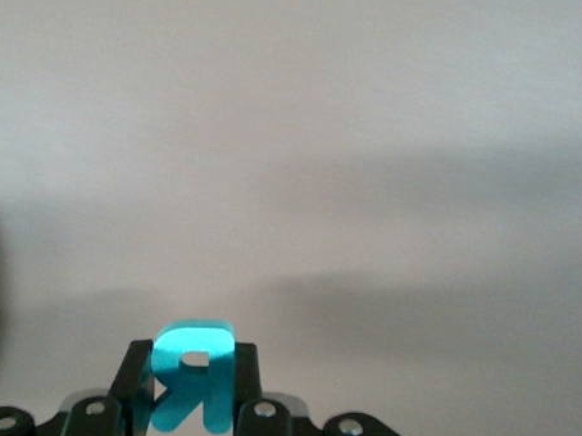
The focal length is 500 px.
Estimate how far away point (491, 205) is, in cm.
23.7
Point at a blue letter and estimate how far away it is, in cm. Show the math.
Pixel: (191, 385)
Edge pixels: (192, 319), (192, 409)
Span in pixels = 409 − 319 = 90 px
Actual span ≈ 2.8 cm
Distance from the camera = focal length × actual span ÷ span in pixels = 500 × 2.8 ÷ 90 = 15.6 cm
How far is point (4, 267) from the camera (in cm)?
25.6
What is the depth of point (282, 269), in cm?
24.6
